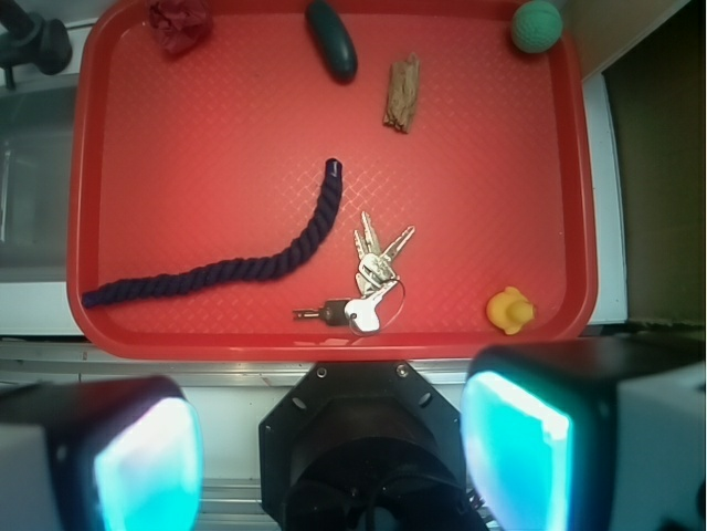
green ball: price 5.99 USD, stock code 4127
### What distance is the duck at x=508, y=310 from the camera at in centimetres?
26.6

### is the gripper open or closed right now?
open

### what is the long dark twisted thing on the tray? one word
rope

### Tell me the distance between the camera and the keys at x=370, y=278. Answer in centimetres.
27.9

### Find the depth of point x=487, y=25. Answer in centimetres.
29.4

### How long would a straight line from the keys at x=370, y=278 to the duck at x=508, y=310 be in centimetres?
10.5

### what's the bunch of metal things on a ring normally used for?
opening locks

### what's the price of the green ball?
The green ball's price is 5.99 USD.

